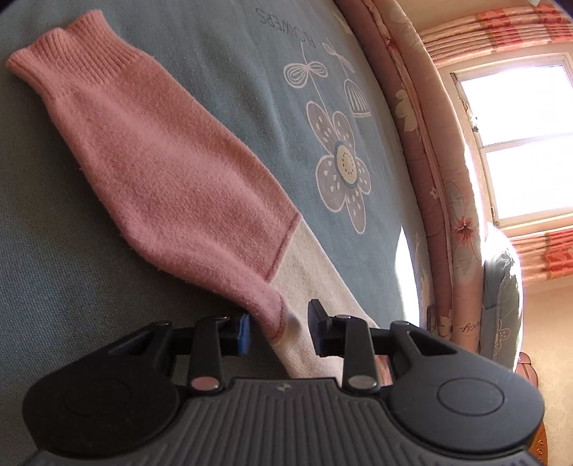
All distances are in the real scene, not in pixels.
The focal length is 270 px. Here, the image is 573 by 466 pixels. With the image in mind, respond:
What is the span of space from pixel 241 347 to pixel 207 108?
0.149 metres

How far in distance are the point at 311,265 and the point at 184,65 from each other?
0.584ft

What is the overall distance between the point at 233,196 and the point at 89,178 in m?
0.087

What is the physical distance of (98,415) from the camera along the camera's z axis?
4.1 cm

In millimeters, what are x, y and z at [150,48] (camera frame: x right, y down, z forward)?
(-87, -127, 125)

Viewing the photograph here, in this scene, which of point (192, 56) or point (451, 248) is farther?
point (451, 248)

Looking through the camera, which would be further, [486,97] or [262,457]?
[486,97]

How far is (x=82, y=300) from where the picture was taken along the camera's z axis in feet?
0.296

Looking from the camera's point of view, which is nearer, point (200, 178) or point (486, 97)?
point (200, 178)

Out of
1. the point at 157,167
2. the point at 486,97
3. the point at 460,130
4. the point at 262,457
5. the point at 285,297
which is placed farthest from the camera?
the point at 486,97

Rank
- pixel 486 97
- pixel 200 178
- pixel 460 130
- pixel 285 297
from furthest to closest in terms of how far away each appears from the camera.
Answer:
pixel 486 97 → pixel 460 130 → pixel 285 297 → pixel 200 178

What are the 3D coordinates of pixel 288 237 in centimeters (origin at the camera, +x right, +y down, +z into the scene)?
(0.3, -0.4, 19.6)

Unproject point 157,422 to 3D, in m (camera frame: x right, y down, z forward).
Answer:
(-0.028, 0.040, 0.044)

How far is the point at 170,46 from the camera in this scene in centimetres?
13.7

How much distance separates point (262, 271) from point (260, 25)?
26.5 cm

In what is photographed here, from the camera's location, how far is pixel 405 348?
0.240ft

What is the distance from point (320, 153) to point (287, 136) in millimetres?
56

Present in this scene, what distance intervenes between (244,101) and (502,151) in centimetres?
244.7

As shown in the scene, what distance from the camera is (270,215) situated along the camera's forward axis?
184 mm

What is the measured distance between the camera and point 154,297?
118 mm

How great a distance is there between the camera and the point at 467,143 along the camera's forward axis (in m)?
1.675

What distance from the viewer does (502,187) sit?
5.547 ft

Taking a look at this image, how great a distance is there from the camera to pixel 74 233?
0.091 metres
